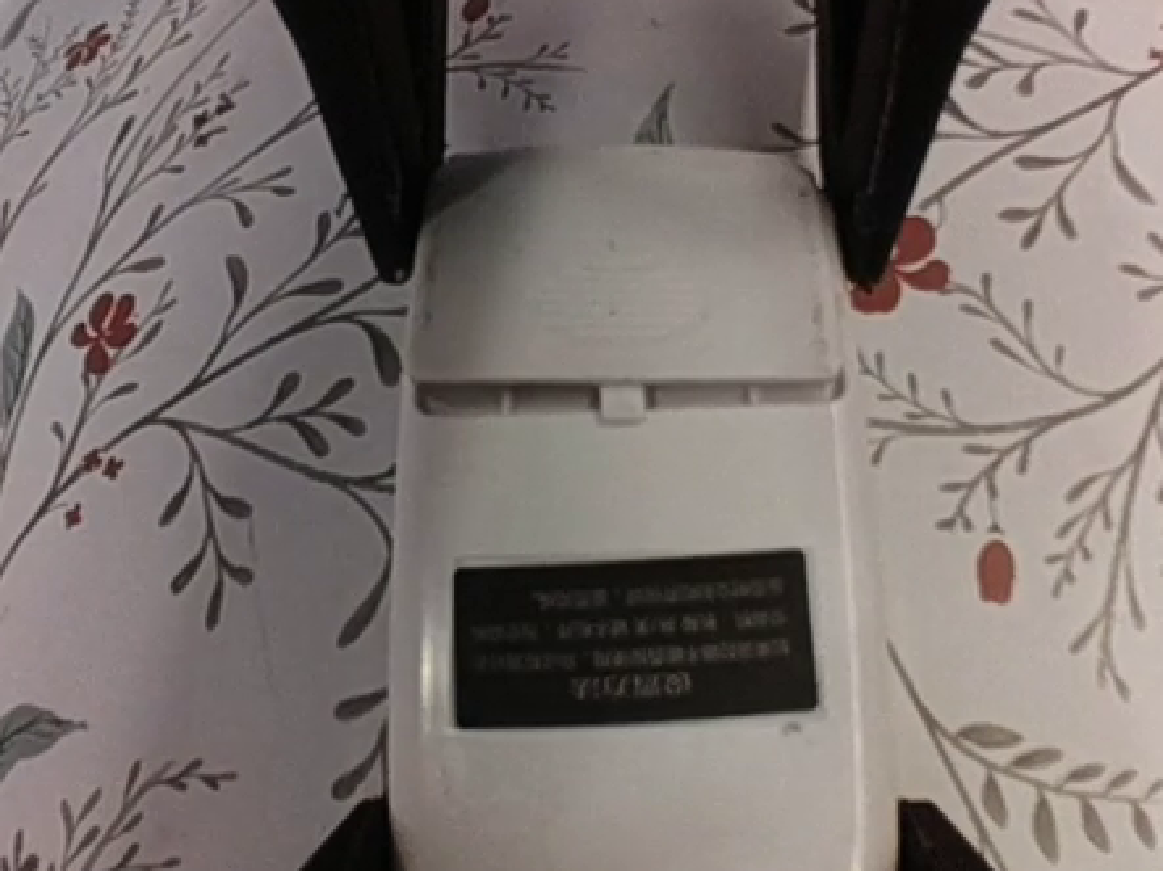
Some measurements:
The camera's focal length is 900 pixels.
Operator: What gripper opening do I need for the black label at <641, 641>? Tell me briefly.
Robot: The black label at <641, 641> is approximately 16 mm in width.
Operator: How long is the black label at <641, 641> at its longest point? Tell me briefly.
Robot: Physically, the black label at <641, 641> is about 36 mm in length.
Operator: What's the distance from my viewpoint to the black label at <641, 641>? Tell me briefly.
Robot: From the lens, the black label at <641, 641> is about 87 mm away.
